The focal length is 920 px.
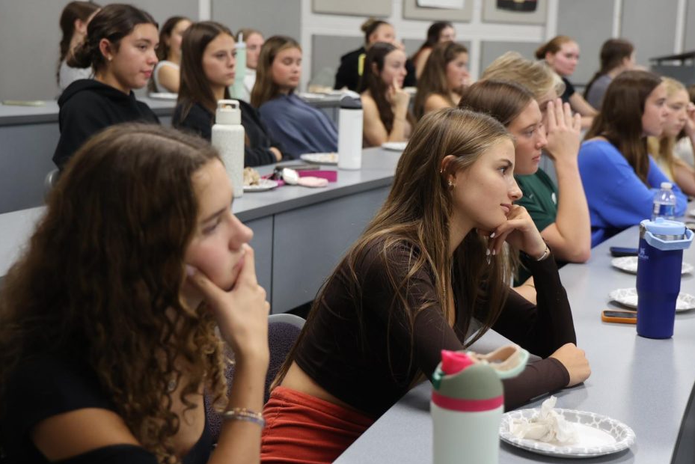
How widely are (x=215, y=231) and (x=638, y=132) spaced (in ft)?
7.95

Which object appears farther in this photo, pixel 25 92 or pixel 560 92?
pixel 25 92

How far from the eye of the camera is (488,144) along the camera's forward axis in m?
1.59

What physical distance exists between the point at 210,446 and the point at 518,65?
1.67 metres

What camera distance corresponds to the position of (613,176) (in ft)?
9.75

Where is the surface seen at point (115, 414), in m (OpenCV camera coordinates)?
(-0.24, 0.19, 0.97)

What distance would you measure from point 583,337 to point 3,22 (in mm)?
4635

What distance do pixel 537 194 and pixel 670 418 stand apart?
1.20 meters

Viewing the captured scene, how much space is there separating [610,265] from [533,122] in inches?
17.2

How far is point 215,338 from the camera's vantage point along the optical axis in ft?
3.80

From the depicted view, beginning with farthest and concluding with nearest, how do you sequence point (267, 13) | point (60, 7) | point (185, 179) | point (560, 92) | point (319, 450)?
point (267, 13) → point (60, 7) → point (560, 92) → point (319, 450) → point (185, 179)

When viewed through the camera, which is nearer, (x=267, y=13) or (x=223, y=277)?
(x=223, y=277)

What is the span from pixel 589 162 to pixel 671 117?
43 cm

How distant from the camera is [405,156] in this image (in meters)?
1.63

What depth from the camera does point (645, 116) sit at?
10.2 feet

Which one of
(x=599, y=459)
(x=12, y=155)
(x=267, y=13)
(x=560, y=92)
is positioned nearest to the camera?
(x=599, y=459)

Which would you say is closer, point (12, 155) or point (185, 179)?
point (185, 179)

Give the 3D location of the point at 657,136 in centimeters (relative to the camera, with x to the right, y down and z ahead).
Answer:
(114, -35, 333)

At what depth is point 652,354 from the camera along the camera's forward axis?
165 cm

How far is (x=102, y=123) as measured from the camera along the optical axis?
9.86 ft

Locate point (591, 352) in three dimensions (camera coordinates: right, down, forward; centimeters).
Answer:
(44, 22, 166)

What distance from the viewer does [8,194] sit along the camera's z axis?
3815mm

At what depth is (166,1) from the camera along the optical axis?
6.20 meters
